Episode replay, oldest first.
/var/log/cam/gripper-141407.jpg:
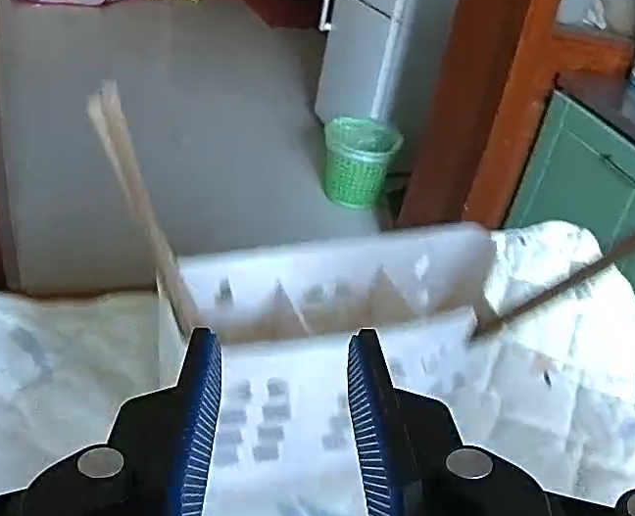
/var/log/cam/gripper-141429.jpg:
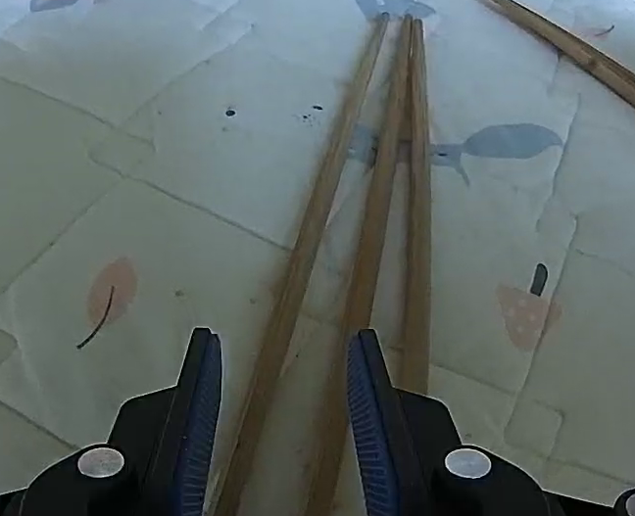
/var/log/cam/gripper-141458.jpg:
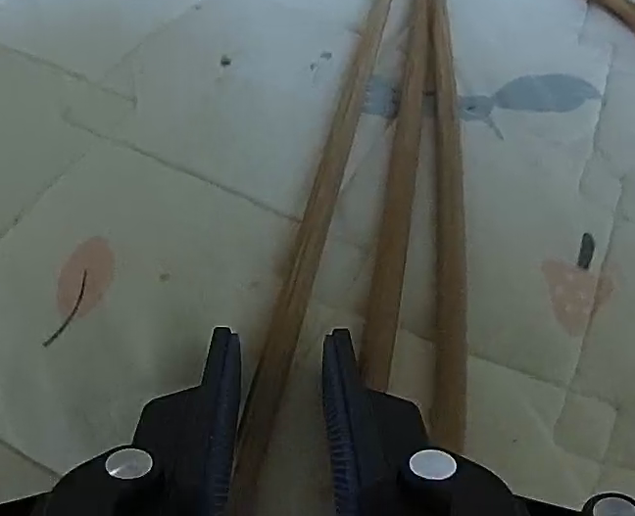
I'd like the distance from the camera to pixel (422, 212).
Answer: 160 mm.
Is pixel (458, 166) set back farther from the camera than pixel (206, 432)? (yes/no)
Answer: Yes.
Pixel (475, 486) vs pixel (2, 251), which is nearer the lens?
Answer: Pixel (475, 486).
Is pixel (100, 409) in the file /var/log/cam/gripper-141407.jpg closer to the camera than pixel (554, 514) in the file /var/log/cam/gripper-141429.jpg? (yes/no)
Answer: No.
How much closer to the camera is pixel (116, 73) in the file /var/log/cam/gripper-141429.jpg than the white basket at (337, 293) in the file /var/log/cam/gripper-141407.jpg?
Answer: 129 mm.
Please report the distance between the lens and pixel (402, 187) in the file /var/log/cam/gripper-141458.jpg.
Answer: 161 mm.
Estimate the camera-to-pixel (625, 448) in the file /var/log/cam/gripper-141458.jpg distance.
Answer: 136 mm.
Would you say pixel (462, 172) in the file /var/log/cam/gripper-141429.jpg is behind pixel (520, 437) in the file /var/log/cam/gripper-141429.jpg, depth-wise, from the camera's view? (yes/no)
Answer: Yes.
